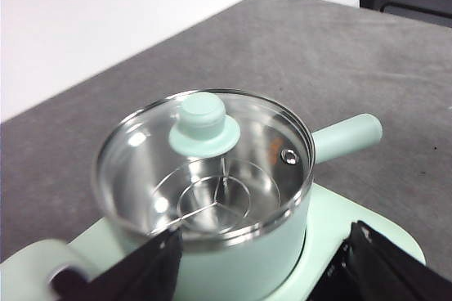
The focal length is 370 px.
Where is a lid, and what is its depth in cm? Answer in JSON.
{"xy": [157, 185], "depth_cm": 30.7}
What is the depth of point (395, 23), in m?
0.764
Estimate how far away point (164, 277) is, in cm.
10.4
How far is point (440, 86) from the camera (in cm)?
58.8
